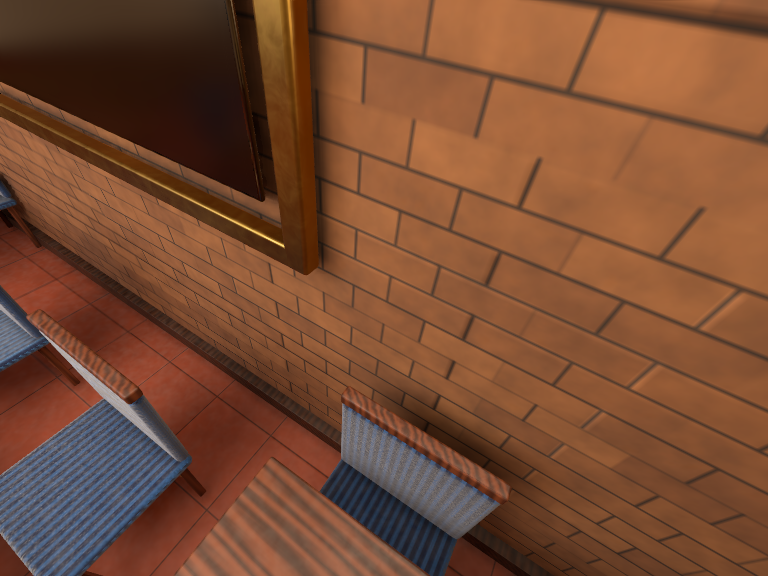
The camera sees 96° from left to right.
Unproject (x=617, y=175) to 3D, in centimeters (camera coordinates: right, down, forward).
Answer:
(39.7, -19.1, 59.0)

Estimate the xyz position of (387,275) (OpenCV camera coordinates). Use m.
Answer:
(0.010, -0.037, 1.030)

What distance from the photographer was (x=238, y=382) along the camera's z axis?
89.51 inches

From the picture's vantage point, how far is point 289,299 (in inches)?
55.80

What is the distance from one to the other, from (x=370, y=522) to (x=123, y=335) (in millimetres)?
2147

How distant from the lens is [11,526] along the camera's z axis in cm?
128.9

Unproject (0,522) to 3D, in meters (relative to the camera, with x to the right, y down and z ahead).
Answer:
(-1.430, 0.875, 1.295)

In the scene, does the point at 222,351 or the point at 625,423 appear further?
the point at 222,351

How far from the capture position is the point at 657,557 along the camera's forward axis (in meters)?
1.132

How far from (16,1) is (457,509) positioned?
217.4 cm

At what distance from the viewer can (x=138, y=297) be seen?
2.544 meters

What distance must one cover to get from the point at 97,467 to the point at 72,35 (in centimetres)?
158.5

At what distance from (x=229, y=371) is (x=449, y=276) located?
185.6 cm

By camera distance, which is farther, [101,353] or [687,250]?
[101,353]

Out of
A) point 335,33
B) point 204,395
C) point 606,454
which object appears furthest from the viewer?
point 204,395

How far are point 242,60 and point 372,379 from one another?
1.141 m

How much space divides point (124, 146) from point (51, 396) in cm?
170.1

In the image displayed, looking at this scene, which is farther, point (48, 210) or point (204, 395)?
point (48, 210)

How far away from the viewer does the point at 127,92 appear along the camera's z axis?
3.482 feet

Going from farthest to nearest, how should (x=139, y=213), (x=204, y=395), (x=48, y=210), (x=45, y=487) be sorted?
(x=48, y=210)
(x=204, y=395)
(x=139, y=213)
(x=45, y=487)

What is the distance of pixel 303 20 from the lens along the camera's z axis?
0.664 m

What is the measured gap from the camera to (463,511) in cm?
116.8

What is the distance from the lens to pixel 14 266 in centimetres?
280.0
